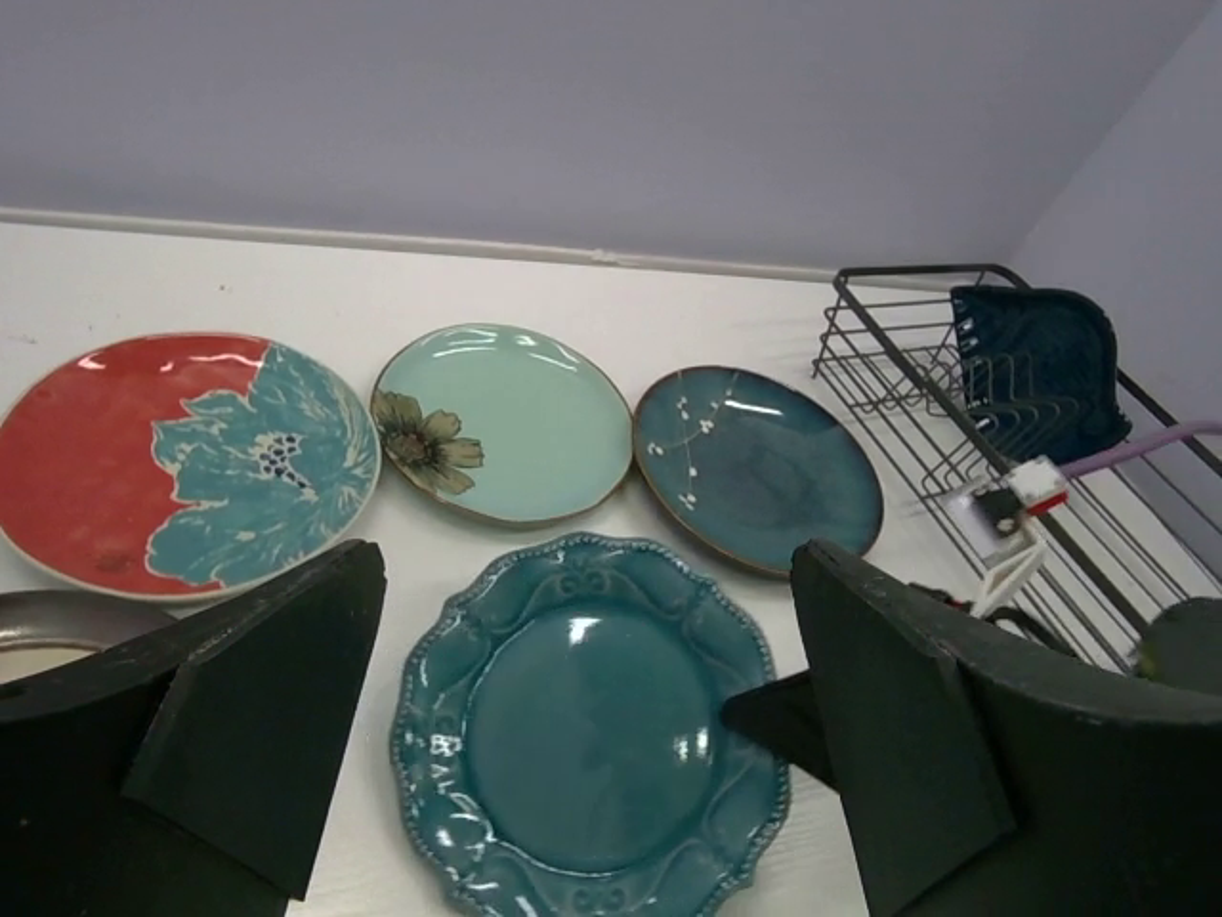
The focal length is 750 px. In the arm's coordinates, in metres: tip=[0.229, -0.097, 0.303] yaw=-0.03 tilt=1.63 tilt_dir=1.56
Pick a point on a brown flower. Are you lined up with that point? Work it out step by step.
Brown flower: at (426, 447)
Spot straight below the gripper: (447, 888)
Offset right in the image ≈ -0.053 m
Offset up in the image ≈ 0.281 m
Image right, in the arm's axes = (cos(yaw), sin(yaw)) = (cos(-0.03), sin(-0.03)) = (1.000, -0.030)
Image up, in the arm's axes = (-sin(yaw), cos(yaw)) = (0.030, 1.000)
Move = offset right * image right + offset up * image up = -0.053 * (1.000, -0.030) + 0.281 * (0.030, 1.000) = (-0.045, 0.283) m
New position = tip + move = (0.229, -0.097) + (-0.045, 0.283) = (0.184, 0.186) m
Length of the move = sqrt((-0.045)^2 + 0.283^2) = 0.287 m
Lined up (within 0.02 m)? 0.287 >= 0.02, so no
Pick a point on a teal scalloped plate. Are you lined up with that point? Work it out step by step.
Teal scalloped plate: at (575, 782)
Spot straight below the gripper: (447, 888)
Offset right in the image ≈ 0.057 m
Offset up in the image ≈ 0.052 m
Image right, in the arm's axes = (cos(yaw), sin(yaw)) = (cos(-0.03), sin(-0.03)) = (1.000, -0.030)
Image up, in the arm's axes = (-sin(yaw), cos(yaw)) = (0.030, 1.000)
Move = offset right * image right + offset up * image up = 0.057 * (1.000, -0.030) + 0.052 * (0.030, 1.000) = (0.059, 0.050) m
New position = tip + move = (0.229, -0.097) + (0.059, 0.050) = (0.288, -0.047) m
Length of the move = sqrt(0.059^2 + 0.050^2) = 0.077 m
Lined up (within 0.02 m)? 0.077 >= 0.02, so no
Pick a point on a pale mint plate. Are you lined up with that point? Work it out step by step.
Pale mint plate: at (493, 415)
Spot straight below the gripper: (447, 888)
Offset right in the image ≈ -0.011 m, ignoring height (the point only appears right of the landing spot because of the viewpoint)
Offset up in the image ≈ 0.327 m
Image right, in the arm's axes = (cos(yaw), sin(yaw)) = (cos(-0.03), sin(-0.03)) = (1.000, -0.030)
Image up, in the arm's axes = (-sin(yaw), cos(yaw)) = (0.030, 1.000)
Move = offset right * image right + offset up * image up = -0.011 * (1.000, -0.030) + 0.327 * (0.030, 1.000) = (-0.001, 0.327) m
New position = tip + move = (0.229, -0.097) + (-0.001, 0.327) = (0.228, 0.230) m
Length of the move = sqrt((-0.001)^2 + 0.327^2) = 0.327 m
Lined up (within 0.02 m)? 0.327 >= 0.02, so no
